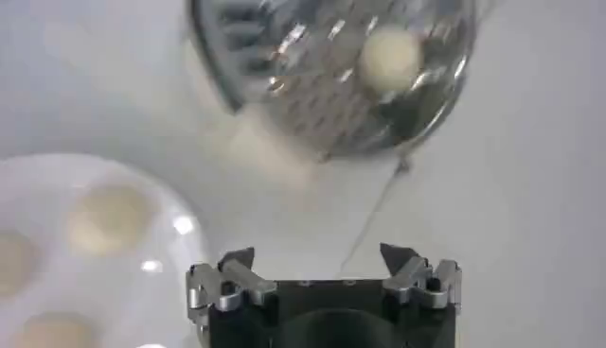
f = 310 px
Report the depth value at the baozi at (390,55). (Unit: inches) 13.1
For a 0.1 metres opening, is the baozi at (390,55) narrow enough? Yes
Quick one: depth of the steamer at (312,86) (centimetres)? 33.3
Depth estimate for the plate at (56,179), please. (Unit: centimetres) 33.9
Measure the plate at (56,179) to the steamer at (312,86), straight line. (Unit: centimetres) 30.2
